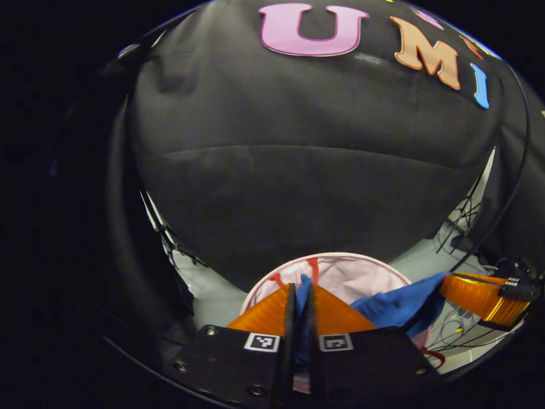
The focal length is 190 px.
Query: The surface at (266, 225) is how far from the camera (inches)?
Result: 22.4 in
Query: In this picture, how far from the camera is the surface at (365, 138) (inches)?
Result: 16.4 in
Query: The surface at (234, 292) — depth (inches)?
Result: 32.7 in
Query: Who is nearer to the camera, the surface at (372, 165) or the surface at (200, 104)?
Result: the surface at (200, 104)
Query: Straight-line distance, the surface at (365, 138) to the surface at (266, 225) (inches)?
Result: 16.4 in
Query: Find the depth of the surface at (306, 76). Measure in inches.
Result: 13.2 in
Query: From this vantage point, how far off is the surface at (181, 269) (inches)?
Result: 37.6 in
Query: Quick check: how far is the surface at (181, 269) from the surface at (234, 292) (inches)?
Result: 15.1 in
